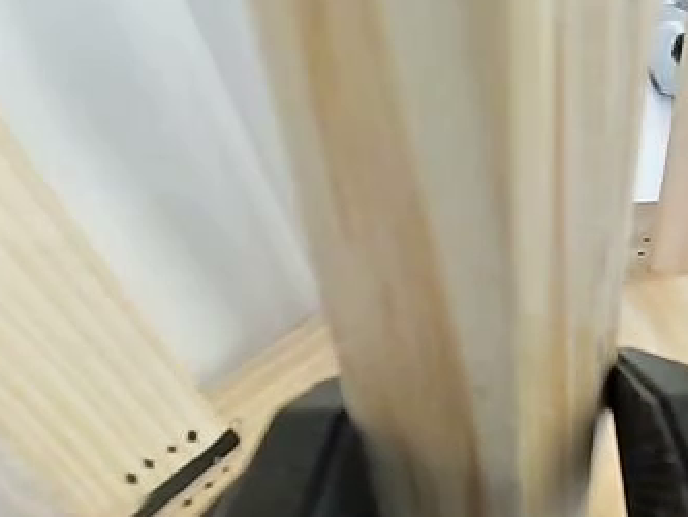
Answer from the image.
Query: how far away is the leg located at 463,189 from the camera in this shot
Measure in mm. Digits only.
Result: 57
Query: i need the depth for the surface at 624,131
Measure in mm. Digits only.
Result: 65
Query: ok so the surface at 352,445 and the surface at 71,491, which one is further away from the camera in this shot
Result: surface at 71,491
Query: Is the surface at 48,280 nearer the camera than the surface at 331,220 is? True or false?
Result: False
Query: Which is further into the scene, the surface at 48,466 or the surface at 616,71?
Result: surface at 48,466
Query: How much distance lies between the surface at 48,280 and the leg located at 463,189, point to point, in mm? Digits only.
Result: 139
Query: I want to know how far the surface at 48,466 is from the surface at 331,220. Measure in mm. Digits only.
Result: 135
